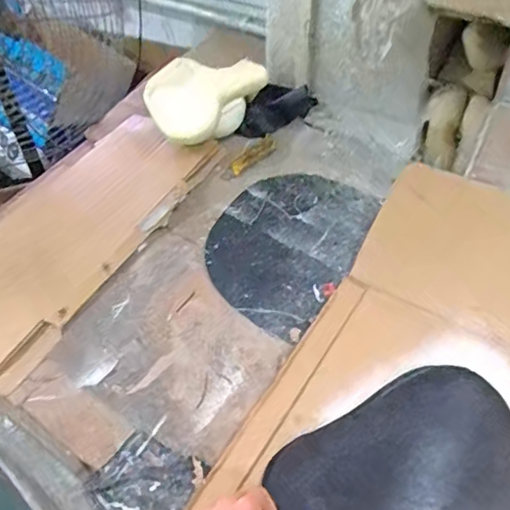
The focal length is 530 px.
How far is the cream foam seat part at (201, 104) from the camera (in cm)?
109.7
